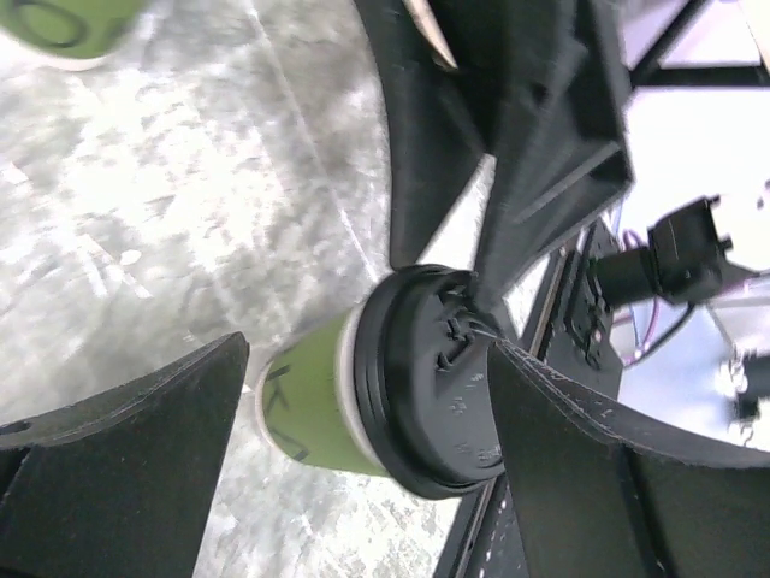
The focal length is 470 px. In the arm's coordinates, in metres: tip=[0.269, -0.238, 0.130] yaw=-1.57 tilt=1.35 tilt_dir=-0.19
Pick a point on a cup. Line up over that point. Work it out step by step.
Cup: pixel (315, 403)
Spot straight below the gripper: (218, 398)
Gap right in the image ≈ 0.013 m
Gap up in the image ≈ -0.009 m
Image right, in the arm's axes = (cos(yaw), sin(yaw)) = (cos(-1.57), sin(-1.57)) = (0.001, -1.000)
Image up, in the arm's axes = (-sin(yaw), cos(yaw)) = (1.000, 0.001)
Move = gap right × image right + gap up × image up = 0.013 × (0.001, -1.000) + (-0.009) × (1.000, 0.001) = (-0.009, -0.013) m
New position = tip + move = (0.269, -0.238) + (-0.009, -0.013) = (0.260, -0.251) m
Length of the move = √((-0.009)² + (-0.013)²) = 0.016 m
Lined up to begin with (within 0.02 m)? 0.016 < 0.02, so yes
